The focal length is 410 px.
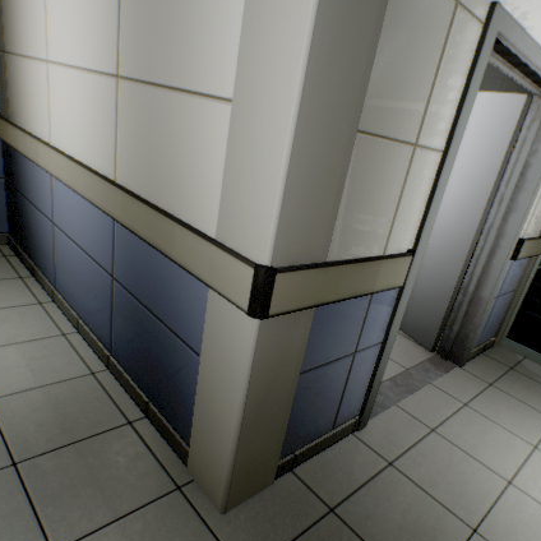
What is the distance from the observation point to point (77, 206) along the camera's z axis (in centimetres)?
265

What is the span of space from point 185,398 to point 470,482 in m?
1.60

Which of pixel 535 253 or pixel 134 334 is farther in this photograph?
pixel 535 253

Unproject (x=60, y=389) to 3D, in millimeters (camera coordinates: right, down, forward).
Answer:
(-1139, 667, 2330)

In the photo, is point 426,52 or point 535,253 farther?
point 535,253

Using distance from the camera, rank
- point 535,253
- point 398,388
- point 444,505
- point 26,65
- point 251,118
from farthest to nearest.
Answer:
point 535,253, point 26,65, point 398,388, point 444,505, point 251,118

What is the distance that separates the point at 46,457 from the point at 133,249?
103 cm

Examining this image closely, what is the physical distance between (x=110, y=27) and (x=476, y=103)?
2.53 metres

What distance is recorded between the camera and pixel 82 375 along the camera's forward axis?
2471mm

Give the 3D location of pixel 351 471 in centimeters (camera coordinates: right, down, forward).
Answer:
(43, 106, 204)

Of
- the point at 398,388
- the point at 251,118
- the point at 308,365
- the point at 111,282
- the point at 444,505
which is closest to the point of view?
the point at 251,118

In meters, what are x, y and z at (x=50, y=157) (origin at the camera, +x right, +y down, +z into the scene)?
(-1.34, -0.68, 2.75)

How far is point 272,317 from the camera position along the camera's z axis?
1.41 meters

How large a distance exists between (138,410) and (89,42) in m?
1.90

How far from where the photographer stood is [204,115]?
1.55 m

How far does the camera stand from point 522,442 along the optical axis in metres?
2.47

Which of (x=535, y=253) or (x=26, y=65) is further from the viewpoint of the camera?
(x=535, y=253)

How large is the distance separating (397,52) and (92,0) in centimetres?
156

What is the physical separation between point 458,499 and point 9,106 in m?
4.15

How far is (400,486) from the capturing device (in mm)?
1983

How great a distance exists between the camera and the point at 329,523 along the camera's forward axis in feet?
5.69

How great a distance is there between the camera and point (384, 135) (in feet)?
4.98

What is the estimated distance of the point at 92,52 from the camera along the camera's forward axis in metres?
2.22
